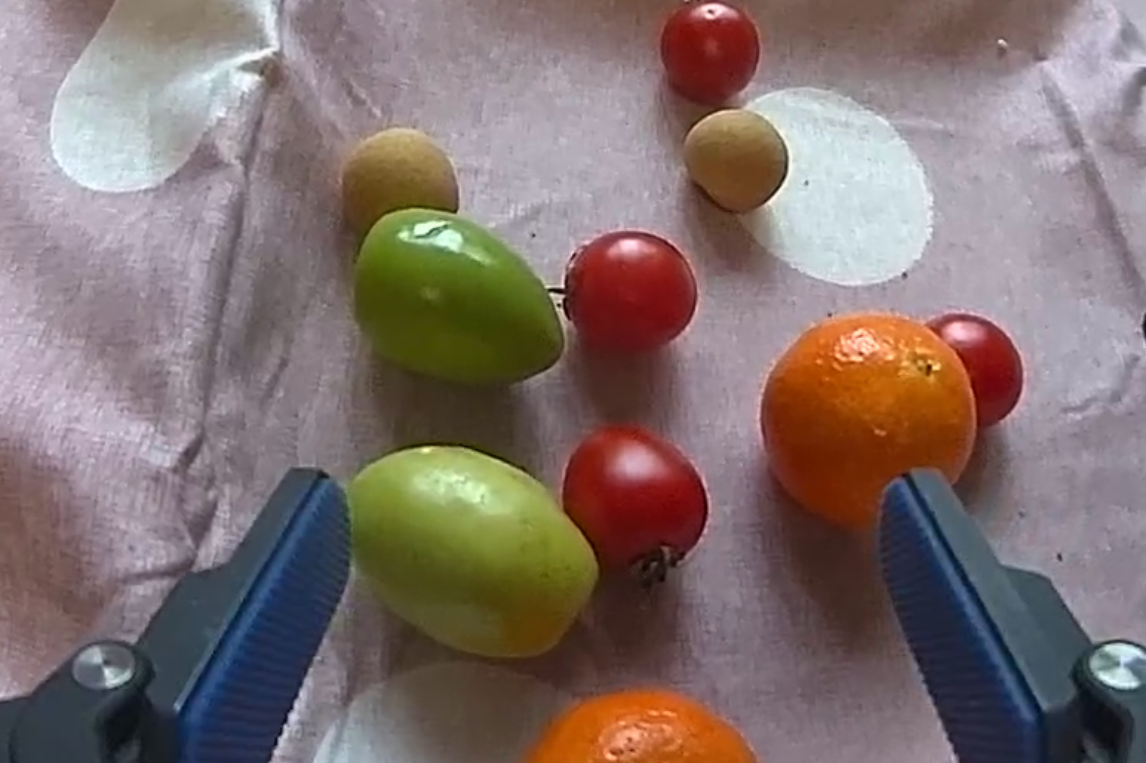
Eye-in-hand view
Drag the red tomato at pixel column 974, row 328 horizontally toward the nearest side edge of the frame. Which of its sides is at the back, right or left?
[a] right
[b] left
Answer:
b
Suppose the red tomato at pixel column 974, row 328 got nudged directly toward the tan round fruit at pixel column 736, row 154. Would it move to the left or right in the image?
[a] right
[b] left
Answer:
b
